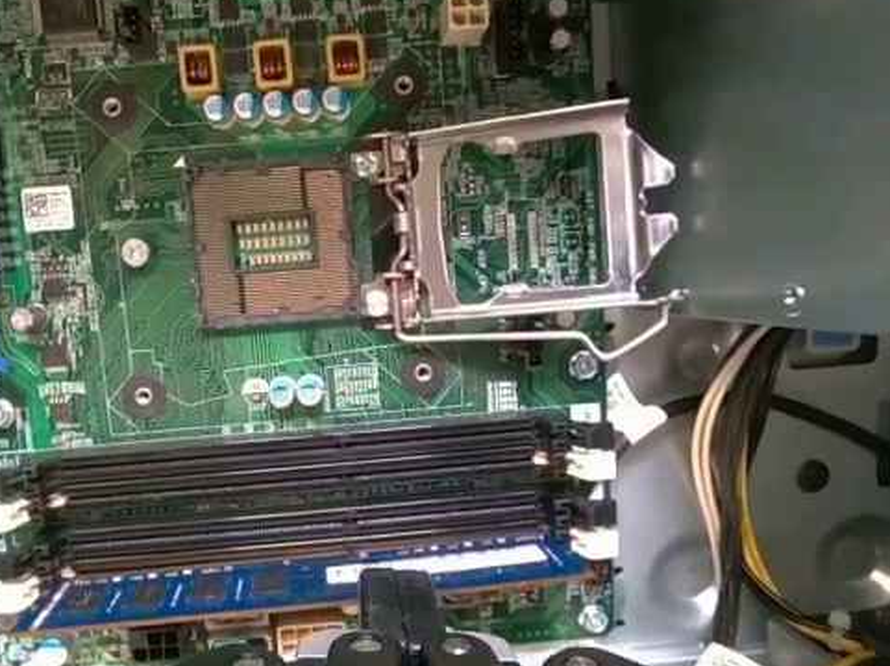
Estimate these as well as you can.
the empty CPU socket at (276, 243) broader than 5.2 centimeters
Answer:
no
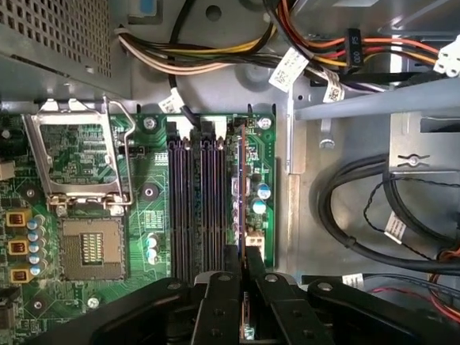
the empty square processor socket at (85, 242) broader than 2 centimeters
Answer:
yes
